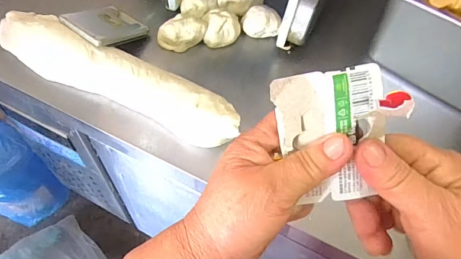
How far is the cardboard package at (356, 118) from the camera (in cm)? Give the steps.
Edge pixels: (270, 100), (414, 100)
True size ≈ 8.4 cm
Size in pixels = 414 − 270 = 144 px
Focal length ≈ 380 px
Distance from the camera = focal length × true size ÷ size in pixels = 380 × 8.4 ÷ 144 = 22.2 cm
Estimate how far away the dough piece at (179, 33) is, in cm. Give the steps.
Edge pixels: (157, 33), (205, 33)
True size ≈ 8.6 cm
Size in pixels = 205 − 157 = 48 px
Distance from the camera = focal length × true size ÷ size in pixels = 380 × 8.6 ÷ 48 = 68.1 cm
